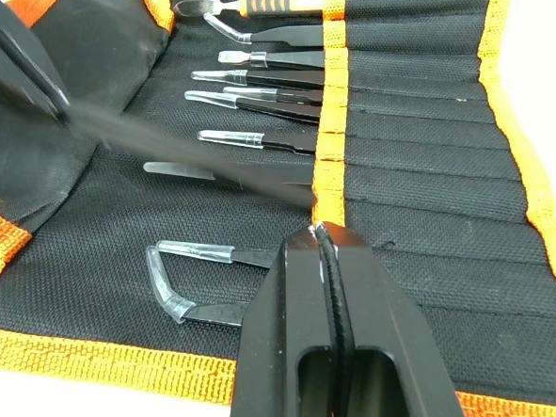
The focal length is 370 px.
Comparing the curved-tip tweezer located at [163, 286] and the spot at pixel [297, 75], the smaller distance from the camera belongs to the curved-tip tweezer located at [163, 286].
Measured from the camera, the spot at pixel [101, 92] is 0.158 m away.
The spot at pixel [118, 413] lies at roughly 0.087 m from the camera.
The range from the camera to the spot at pixel [52, 73] is 0.119 m.
